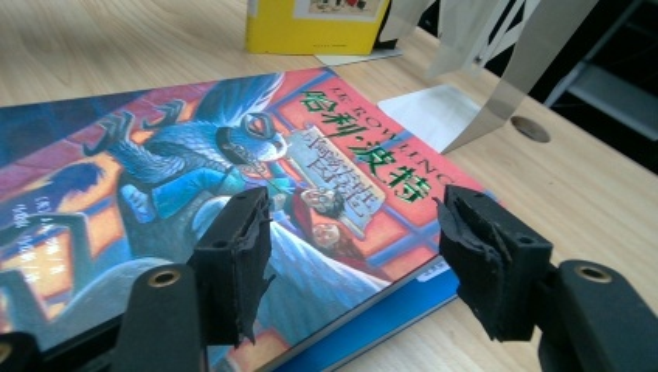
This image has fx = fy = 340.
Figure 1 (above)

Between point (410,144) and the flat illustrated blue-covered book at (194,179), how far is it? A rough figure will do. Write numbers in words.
One hundred twenty-seven millimetres
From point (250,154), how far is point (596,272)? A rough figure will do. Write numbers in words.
One hundred fifty-two millimetres
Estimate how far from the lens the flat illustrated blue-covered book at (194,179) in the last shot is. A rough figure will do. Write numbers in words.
One hundred fifty-nine millimetres
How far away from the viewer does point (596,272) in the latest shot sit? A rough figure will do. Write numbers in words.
Sixty-three millimetres
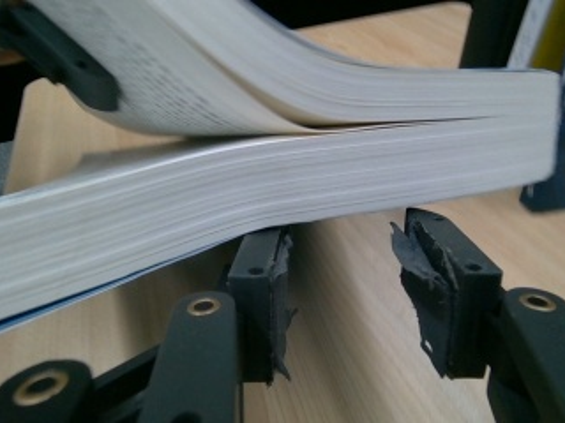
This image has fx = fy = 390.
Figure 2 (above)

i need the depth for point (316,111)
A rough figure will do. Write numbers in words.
Ninety-six millimetres
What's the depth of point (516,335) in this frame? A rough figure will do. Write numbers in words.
Fifty-nine millimetres
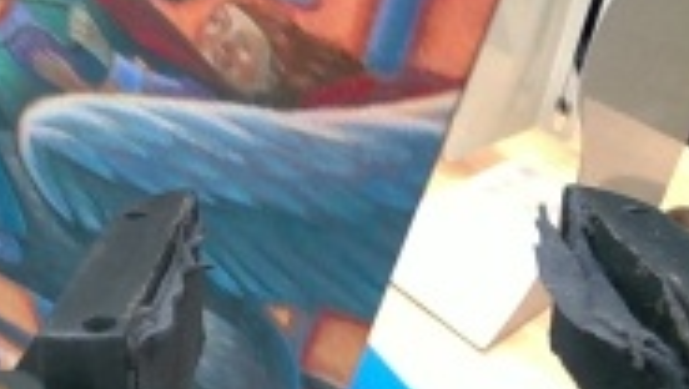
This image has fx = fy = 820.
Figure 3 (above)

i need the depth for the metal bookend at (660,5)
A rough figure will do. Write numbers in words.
Two hundred seventy-nine millimetres
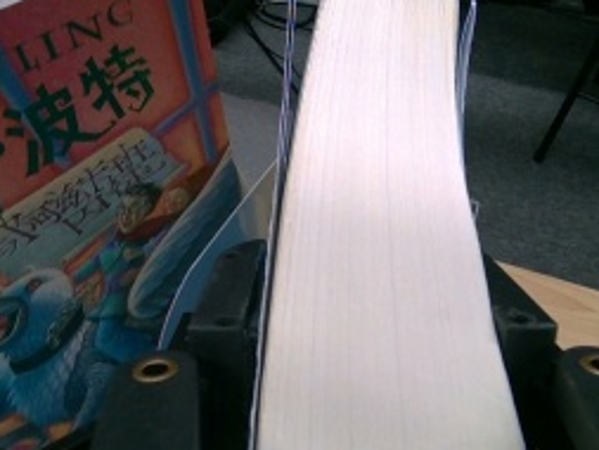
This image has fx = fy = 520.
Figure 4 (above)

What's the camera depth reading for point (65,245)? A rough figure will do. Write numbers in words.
One hundred eighty-three millimetres
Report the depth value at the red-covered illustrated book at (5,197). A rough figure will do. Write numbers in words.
One hundred fifty-nine millimetres
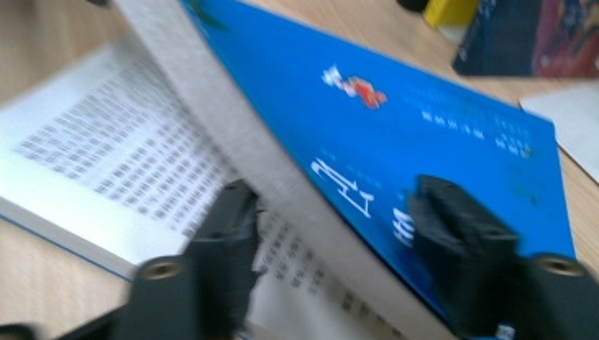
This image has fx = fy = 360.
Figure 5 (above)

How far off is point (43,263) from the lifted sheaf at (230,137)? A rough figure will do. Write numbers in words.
One hundred five millimetres
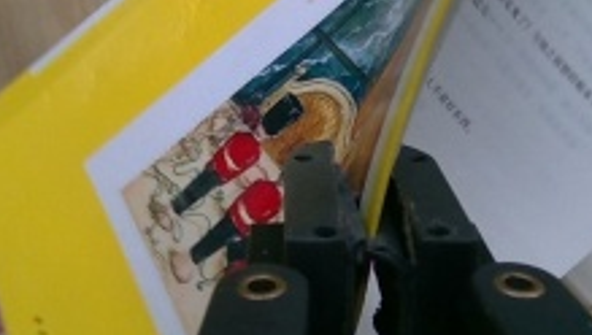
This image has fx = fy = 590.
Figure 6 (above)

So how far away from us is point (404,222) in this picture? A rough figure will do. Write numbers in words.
Eighty-five millimetres
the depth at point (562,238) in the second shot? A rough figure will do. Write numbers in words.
Two hundred twenty-two millimetres
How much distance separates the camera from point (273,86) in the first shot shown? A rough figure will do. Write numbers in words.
Two hundred twenty-nine millimetres
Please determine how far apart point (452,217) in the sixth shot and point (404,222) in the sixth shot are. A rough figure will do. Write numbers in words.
Seven millimetres
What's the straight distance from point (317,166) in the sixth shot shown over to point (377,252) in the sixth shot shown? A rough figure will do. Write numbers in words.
Twenty millimetres
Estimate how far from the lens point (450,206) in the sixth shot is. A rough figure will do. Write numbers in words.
Eighty-four millimetres
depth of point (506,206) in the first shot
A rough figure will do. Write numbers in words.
Two hundred eighty-two millimetres
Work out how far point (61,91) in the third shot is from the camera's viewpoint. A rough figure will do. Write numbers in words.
One hundred thirty-seven millimetres
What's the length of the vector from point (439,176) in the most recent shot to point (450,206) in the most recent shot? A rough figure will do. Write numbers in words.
Eleven millimetres
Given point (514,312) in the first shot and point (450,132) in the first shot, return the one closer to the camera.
Point (514,312) in the first shot
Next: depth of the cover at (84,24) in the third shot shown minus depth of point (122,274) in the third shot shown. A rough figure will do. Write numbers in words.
Fifty-two millimetres
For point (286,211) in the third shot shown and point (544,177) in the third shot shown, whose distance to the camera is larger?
Point (544,177) in the third shot shown
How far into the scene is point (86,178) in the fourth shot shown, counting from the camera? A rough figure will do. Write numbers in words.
One hundred seventy-nine millimetres
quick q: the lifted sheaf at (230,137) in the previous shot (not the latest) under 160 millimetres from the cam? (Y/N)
Y
